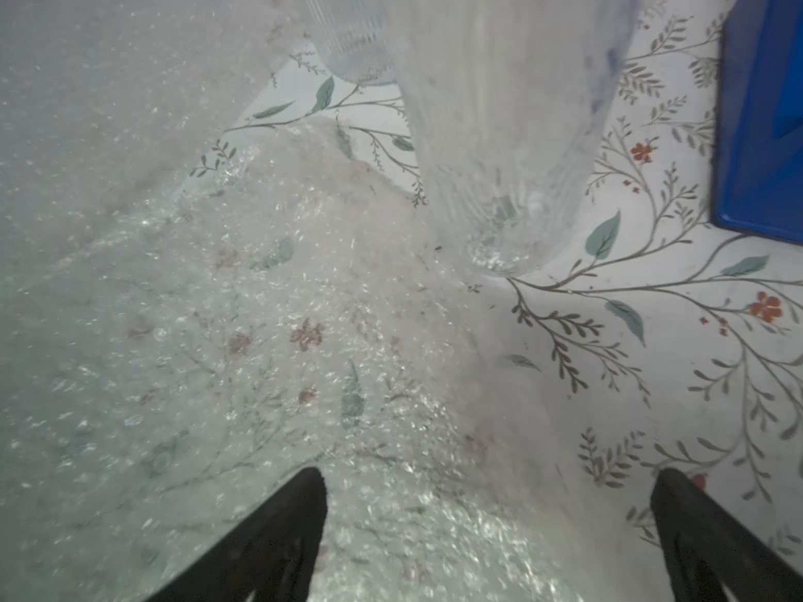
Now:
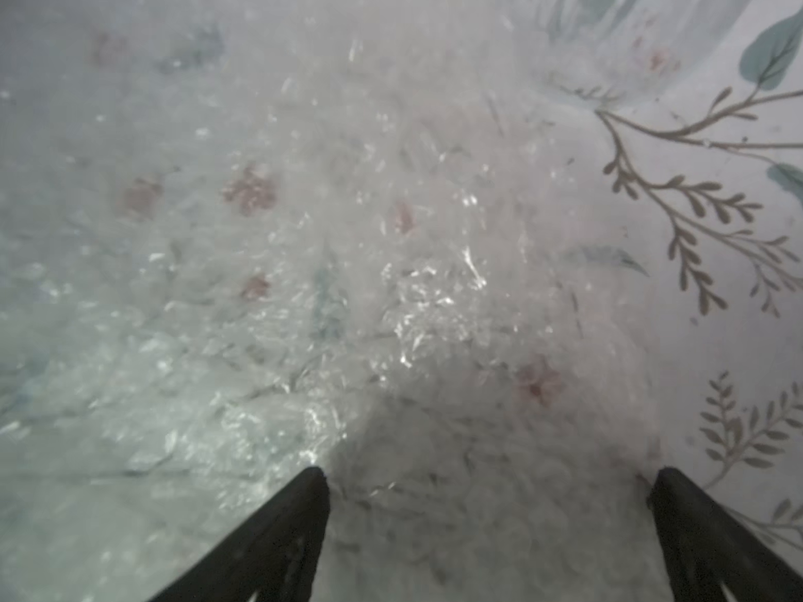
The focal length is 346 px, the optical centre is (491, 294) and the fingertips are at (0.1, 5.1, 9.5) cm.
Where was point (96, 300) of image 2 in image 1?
[211, 408]
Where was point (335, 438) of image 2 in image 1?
[359, 486]
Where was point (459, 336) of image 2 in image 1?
[430, 415]
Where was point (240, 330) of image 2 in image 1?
[298, 421]
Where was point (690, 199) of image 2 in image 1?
[562, 324]
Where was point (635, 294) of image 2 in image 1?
[534, 383]
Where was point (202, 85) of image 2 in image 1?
[276, 277]
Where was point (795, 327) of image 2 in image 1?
[628, 397]
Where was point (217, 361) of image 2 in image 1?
[285, 442]
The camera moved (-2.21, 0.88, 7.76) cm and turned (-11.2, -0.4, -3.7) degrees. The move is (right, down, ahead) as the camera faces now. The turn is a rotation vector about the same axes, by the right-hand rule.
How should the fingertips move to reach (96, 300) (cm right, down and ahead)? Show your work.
In image 1: (211, 408)
Lens distortion: small
Corrected for the turn = (211, 408) rotated by (11.2, 0.4, 3.7) degrees = (221, 319)
Disparity in x = 221 - 96 = 125 px
Pixels from centre = 221 - 491 = -270 px
Depth = (focal length × move right - pixels from centre × move ahead) / disparity = (346 × (-2.21) - (-270) × 7.76) / 125 = (-764.66 - (-2095.2)) / 125 = 1330.54 / 125 = 10.6 cm
Right of the camera = (x - centre x) × depth / focal length = (96 - 491) × 10.6 / 346 = -12.1 cm
Down from the camera = (y - centre y) × depth / focal length = (300 - 294) × 10.6 / 346 = 0.2 cm
From the fingertips = (right, down, depth) - fingertips = (-12.1, 0.2, 10.6) - (0.1, 5.1, 9.5) = (-12.2, -4.9, 1.1) cm
Is that point where the fingertips would close? no
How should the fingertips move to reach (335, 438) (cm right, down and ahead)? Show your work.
In image 1: (359, 486)
Lens distortion: small, but non-square pixels can throw off triangulation
Depth by eye ≈ 10.2 cm
Right of the camera ≈ -4.6 cm
Down from the camera ≈ 4.0 cm
From the fingertips = (right, down, depth) - fingertips = (-4.6, 4.0, 10.2) - (0.1, 5.1, 9.5) = (-4.7, -1.1, 0.7) cm
Is that point where the fingertips would close? maybe
